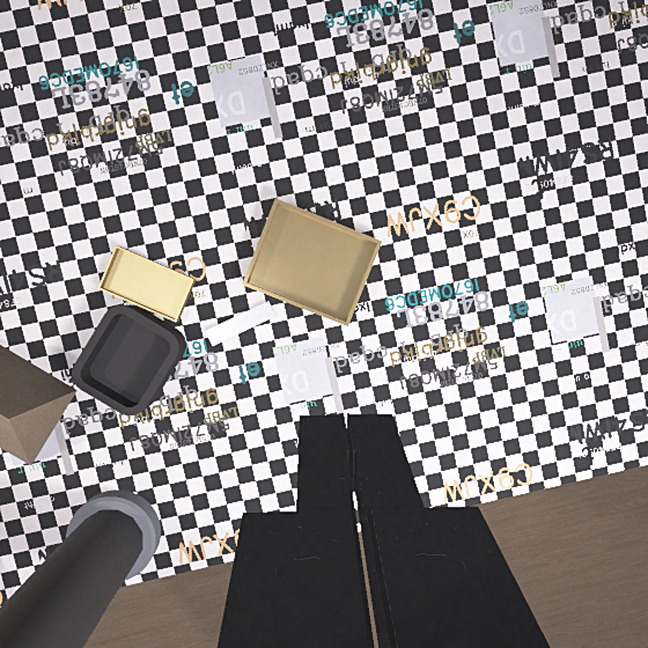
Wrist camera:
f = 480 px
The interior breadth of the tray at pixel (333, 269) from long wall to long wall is 0.083 m.
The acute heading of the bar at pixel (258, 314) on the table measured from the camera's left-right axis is 25 deg.
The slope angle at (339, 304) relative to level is 0 deg.
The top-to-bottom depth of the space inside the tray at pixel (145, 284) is 0.008 m.
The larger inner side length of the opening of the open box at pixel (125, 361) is 0.077 m.
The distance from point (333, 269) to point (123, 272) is 0.213 m.
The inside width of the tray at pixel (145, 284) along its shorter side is 0.043 m.
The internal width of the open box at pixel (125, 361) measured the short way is 0.063 m.
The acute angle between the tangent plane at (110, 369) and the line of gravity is 90 deg.
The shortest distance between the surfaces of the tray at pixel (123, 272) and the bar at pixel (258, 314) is 0.029 m.
